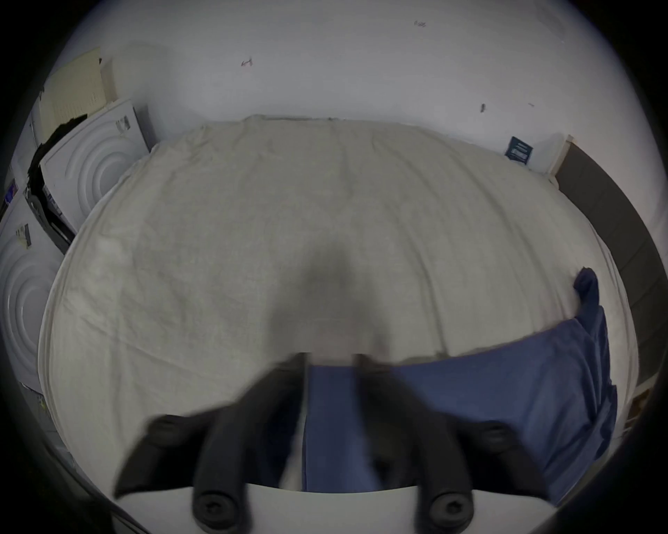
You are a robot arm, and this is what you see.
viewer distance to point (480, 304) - 7.0 in
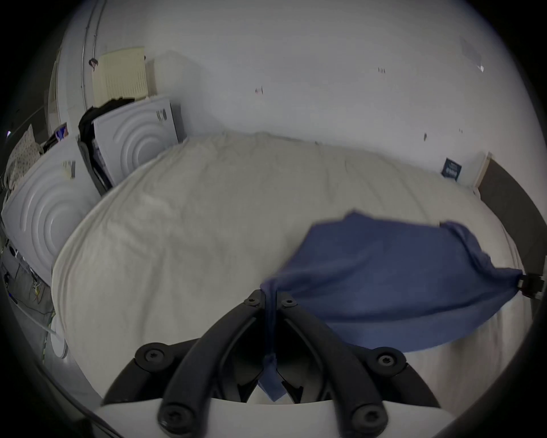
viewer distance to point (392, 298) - 7.1 in
